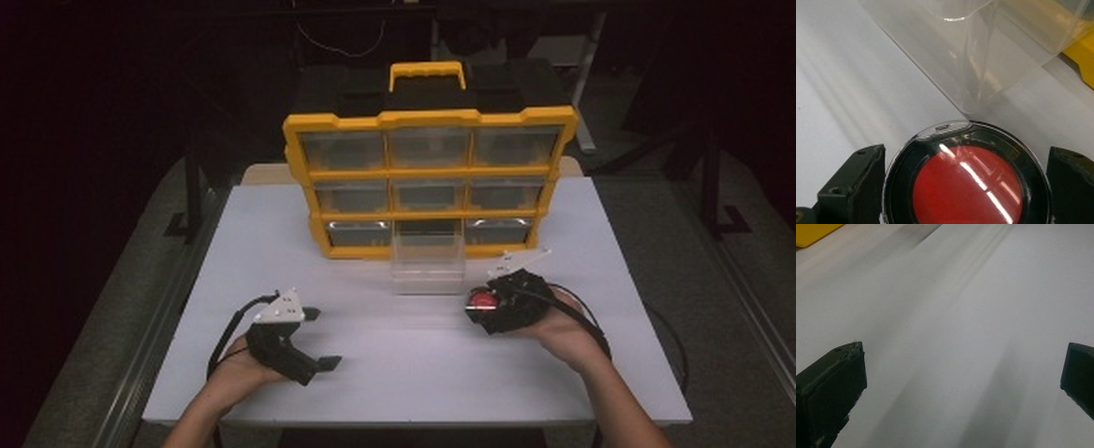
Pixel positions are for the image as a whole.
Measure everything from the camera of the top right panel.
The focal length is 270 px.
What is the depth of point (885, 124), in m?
0.166
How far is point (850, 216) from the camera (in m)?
0.066
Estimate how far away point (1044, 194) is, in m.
0.088
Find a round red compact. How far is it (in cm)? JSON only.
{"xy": [966, 203], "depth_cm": 8.5}
